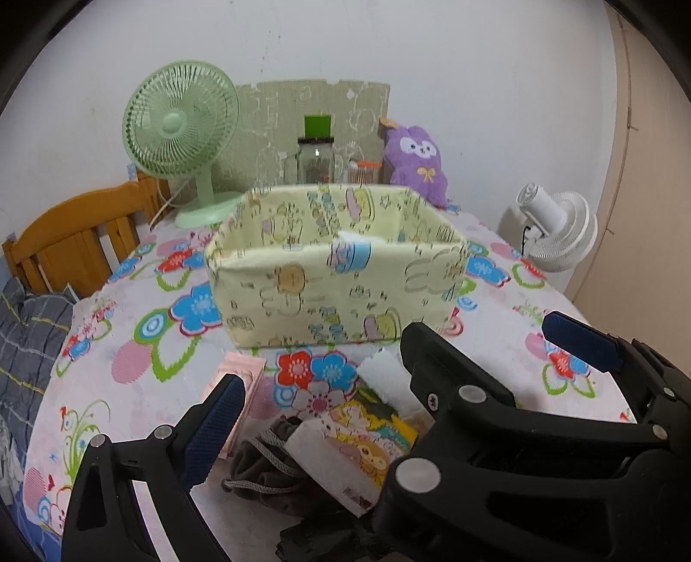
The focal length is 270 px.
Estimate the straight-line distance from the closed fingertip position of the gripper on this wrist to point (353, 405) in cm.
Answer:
2.9

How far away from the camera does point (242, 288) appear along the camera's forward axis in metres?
0.17

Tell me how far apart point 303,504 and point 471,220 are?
1.848ft

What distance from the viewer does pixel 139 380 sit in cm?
18.2

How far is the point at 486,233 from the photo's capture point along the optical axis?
1.496 ft

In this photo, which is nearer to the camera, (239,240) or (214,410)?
(214,410)

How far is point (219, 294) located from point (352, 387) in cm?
12.2

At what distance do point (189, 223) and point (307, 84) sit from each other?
1.332ft

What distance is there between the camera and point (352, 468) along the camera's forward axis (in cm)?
10.0

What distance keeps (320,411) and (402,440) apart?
7.0 centimetres

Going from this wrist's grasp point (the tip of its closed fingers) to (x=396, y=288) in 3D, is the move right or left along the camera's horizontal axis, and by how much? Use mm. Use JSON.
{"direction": "right", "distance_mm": 35}

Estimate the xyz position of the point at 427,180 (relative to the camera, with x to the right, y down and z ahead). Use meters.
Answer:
(0.170, -0.260, 0.511)

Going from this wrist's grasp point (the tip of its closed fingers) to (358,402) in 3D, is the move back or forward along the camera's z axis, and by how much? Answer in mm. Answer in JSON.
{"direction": "forward", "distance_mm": 23}

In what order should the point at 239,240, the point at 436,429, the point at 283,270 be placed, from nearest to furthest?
the point at 436,429 → the point at 283,270 → the point at 239,240

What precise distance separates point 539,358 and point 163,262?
515mm

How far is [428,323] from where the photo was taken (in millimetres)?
223

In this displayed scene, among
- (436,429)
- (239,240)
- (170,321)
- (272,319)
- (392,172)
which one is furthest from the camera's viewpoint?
(392,172)

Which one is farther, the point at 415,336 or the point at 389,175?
the point at 389,175

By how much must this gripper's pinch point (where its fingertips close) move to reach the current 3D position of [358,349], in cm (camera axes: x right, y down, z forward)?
(0.9, 0.7, 9.8)

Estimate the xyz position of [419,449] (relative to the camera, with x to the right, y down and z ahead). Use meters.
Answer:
(0.014, 0.030, 0.047)

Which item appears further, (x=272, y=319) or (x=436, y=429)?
(x=272, y=319)

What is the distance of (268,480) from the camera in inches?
4.40

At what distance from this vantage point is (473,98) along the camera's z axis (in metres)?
0.51

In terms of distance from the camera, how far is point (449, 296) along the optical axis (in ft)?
0.69

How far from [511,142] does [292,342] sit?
2.809 feet

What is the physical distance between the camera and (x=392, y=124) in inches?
20.81

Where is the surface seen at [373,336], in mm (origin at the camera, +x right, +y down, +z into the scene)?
(22, 30, 225)
